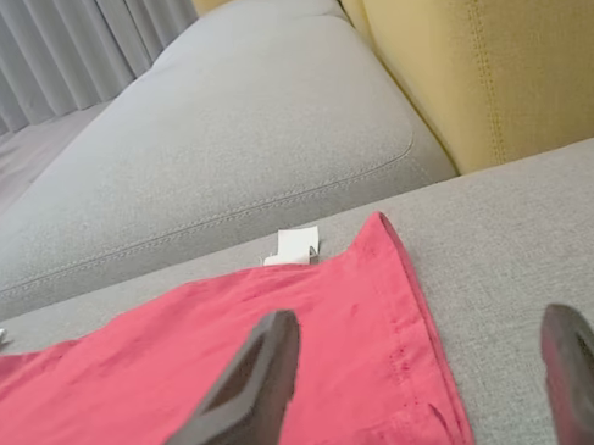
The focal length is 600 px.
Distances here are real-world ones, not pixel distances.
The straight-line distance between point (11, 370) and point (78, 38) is 3740 mm.
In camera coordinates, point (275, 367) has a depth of 95 mm.
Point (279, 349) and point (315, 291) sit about 214 mm from each other.
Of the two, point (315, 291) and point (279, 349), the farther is point (315, 291).
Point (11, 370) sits 349 mm from the camera.
